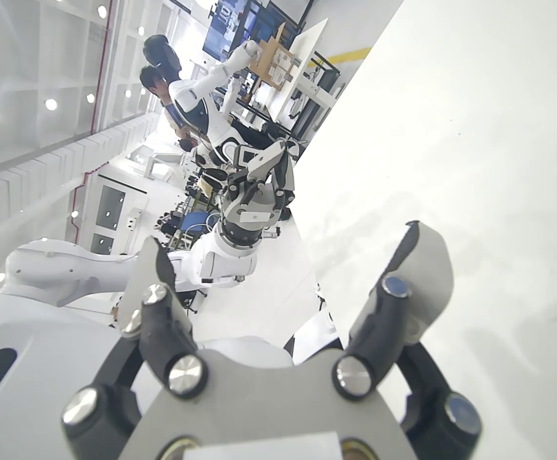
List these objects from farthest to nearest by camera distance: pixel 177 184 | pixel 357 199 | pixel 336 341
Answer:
pixel 177 184, pixel 336 341, pixel 357 199

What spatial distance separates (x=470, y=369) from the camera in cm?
17.4

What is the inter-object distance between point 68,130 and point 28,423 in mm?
5444

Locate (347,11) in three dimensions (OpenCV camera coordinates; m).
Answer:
(0.784, -2.483, 2.423)

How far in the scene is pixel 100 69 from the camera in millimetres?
3893

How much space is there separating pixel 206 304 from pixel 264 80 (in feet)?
11.870

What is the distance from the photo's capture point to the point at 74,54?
130.93 inches

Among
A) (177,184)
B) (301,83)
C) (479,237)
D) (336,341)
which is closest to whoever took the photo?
(479,237)

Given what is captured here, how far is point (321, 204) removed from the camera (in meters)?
0.446

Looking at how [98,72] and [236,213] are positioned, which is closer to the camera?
[236,213]

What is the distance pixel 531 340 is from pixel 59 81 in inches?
212.19

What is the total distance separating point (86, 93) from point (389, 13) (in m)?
4.945

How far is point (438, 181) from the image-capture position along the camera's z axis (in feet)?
0.824

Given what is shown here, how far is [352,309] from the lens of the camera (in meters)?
0.290

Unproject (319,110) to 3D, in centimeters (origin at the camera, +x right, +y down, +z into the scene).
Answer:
(43.2, -123.3, 222.2)

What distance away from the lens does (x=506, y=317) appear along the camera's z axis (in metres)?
0.167

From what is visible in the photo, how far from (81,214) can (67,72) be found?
288.2 cm

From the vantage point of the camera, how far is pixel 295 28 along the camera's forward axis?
12.917 ft

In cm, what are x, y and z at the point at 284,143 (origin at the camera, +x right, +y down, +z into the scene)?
(0.7, -8.8, 21.9)

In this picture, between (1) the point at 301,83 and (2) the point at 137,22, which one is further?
(2) the point at 137,22

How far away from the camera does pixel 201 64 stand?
4.534 m

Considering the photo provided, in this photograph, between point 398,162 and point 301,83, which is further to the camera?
point 301,83

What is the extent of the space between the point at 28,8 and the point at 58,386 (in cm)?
463.3
